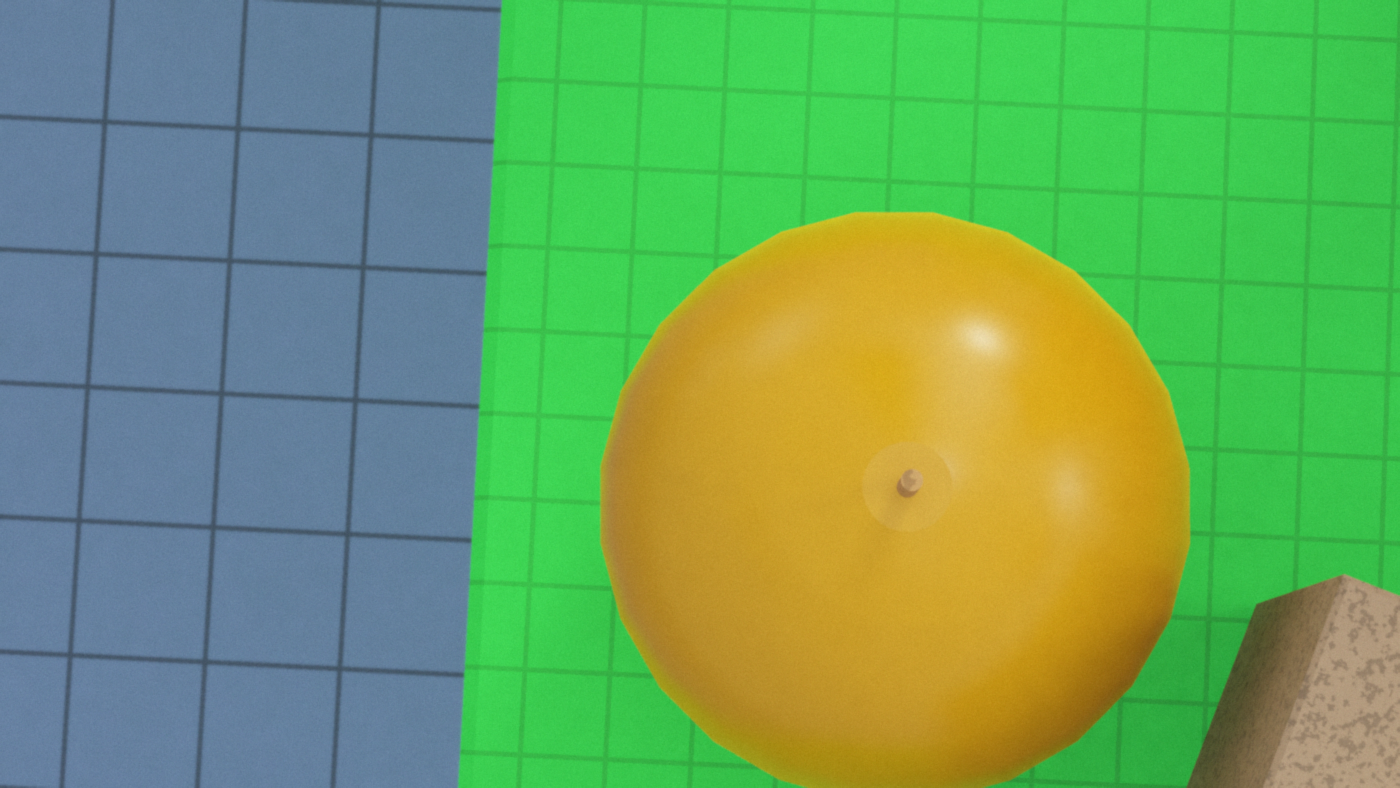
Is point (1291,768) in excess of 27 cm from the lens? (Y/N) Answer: Y
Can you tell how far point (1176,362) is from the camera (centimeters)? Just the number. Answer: 54.8
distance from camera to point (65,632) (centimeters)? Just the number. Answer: 126.0
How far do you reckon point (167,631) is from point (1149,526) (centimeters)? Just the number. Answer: 80.1
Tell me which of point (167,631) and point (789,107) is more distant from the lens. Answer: point (167,631)
